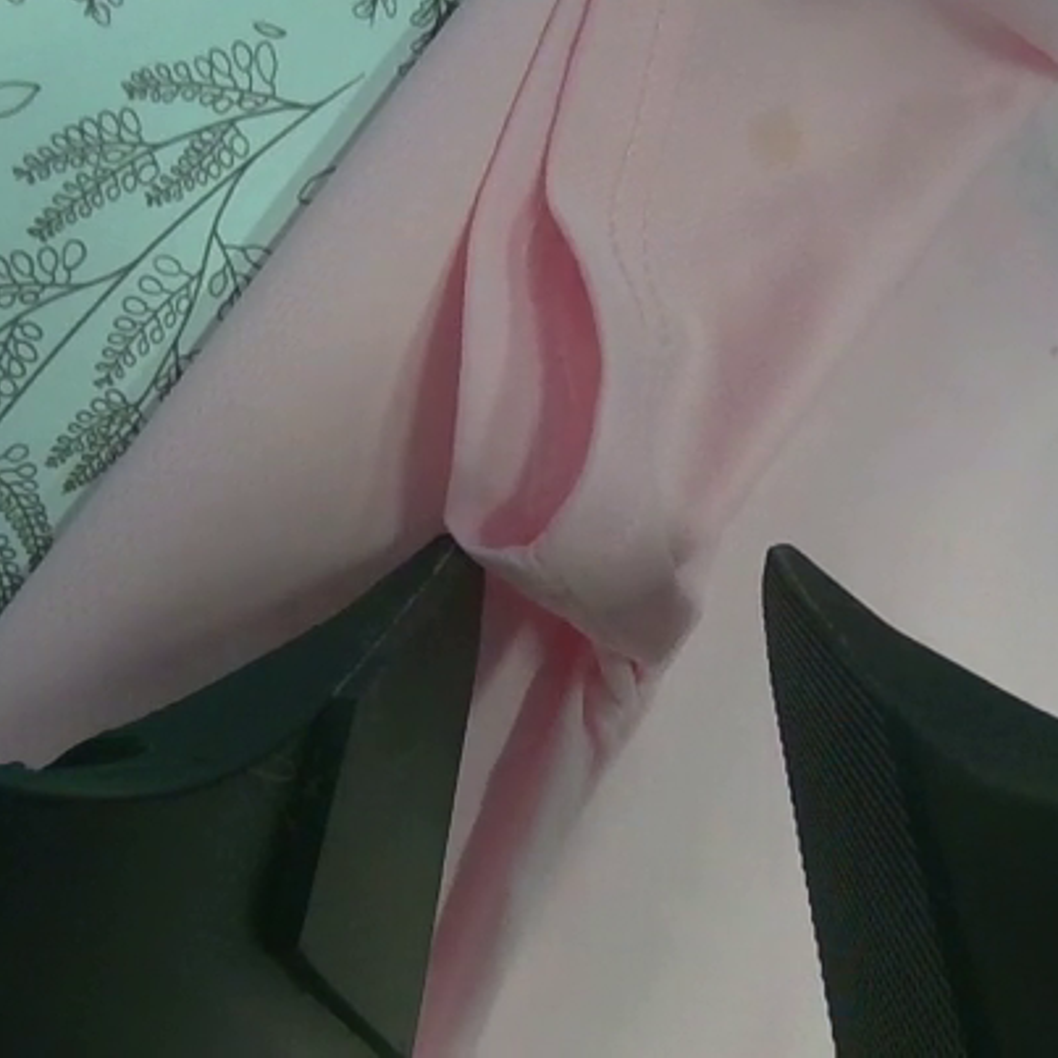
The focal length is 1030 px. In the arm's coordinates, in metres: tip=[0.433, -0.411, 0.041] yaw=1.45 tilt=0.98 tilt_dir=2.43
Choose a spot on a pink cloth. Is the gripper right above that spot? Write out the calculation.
Pink cloth: at (757, 232)
Where the gripper would land: (613, 561)
Offset right in the picture ≈ 0.041 m
Offset up in the picture ≈ 0.050 m
Picture right, in the arm's axes = (cos(yaw), sin(yaw)) = (cos(1.45), sin(1.45)) = (0.121, 0.993)
Picture up, in the arm's axes = (-sin(yaw), cos(yaw)) = (-0.993, 0.121)
Move = offset right * picture right + offset up * picture up = 0.041 * (0.121, 0.993) + 0.050 * (-0.993, 0.121) = (-0.045, 0.047) m
Target = tip + move = (0.433, -0.411) + (-0.045, 0.047) = (0.388, -0.364) m
Length of the move = sqrt((-0.045)^2 + 0.047^2) = 0.065 m
Lined up (within 0.02 m)? 0.065 >= 0.02, so no
